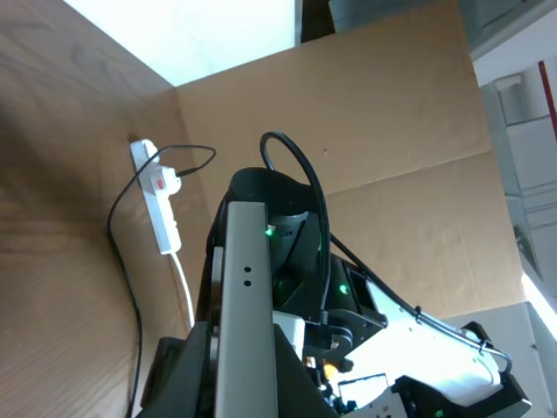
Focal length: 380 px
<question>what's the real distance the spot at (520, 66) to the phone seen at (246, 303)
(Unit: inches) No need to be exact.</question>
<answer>around 127 in</answer>
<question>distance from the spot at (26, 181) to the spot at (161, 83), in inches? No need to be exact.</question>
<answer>around 26 in</answer>
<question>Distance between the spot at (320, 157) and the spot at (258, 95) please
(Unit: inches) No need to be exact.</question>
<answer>around 9 in</answer>
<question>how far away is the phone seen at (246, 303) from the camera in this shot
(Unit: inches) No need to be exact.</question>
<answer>around 3 in</answer>
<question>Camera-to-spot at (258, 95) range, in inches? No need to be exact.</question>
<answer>around 40 in</answer>
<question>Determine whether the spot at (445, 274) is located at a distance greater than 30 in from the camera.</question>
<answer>yes</answer>
